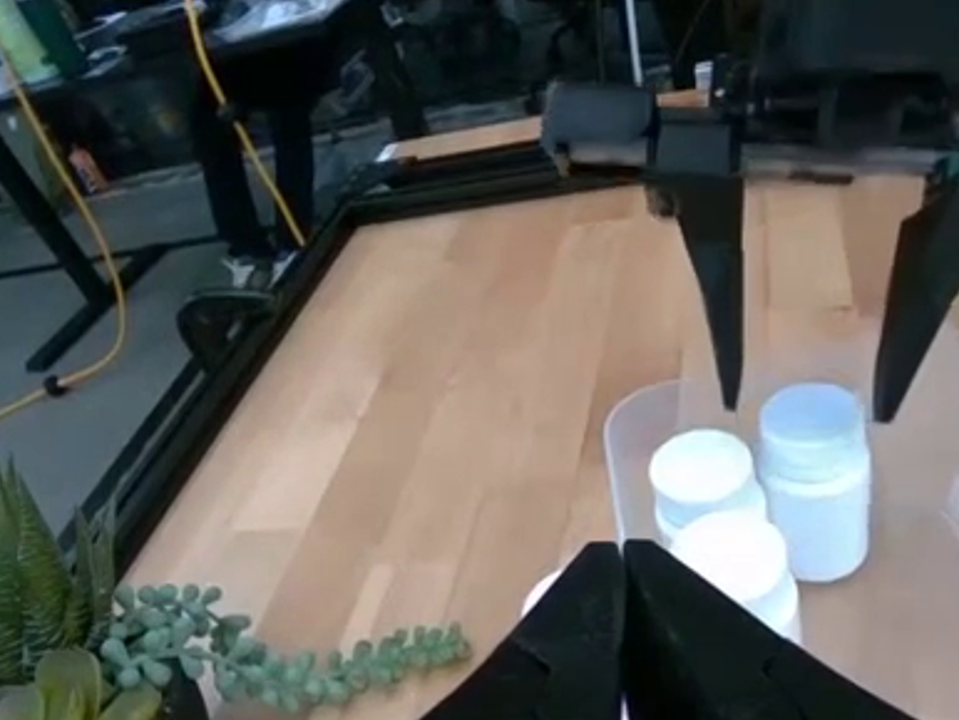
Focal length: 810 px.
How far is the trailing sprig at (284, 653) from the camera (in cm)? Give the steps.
Real size ≈ 11.3 cm
Edges: (110, 628), (408, 672)
Apparent size = √((408 - 110)² + (672 - 628)²) = 301 px
Distance = focal length · real size / apparent size = 810 · 11.3 / 301 = 30.4 cm
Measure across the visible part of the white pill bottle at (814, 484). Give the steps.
Real size ≈ 7.8 cm
Edges: (814, 383), (814, 582)
Apparent size = 582 - 383 = 199 px
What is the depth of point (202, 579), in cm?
40.9
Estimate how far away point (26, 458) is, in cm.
210.6
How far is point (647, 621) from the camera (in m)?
0.08
